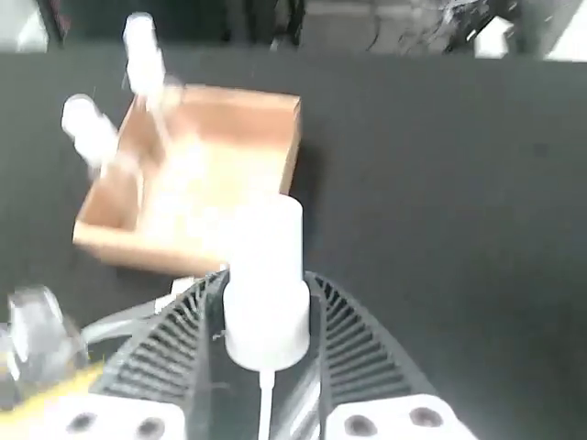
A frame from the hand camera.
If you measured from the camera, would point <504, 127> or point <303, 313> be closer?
Point <303, 313>.

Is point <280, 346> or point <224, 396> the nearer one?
Point <280, 346>.

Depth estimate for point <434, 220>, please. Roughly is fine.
Roughly 351 mm.

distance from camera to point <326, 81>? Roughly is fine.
Roughly 420 mm.

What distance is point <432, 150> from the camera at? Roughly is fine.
Roughly 378 mm.

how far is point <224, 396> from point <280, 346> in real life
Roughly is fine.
Roughly 219 mm.

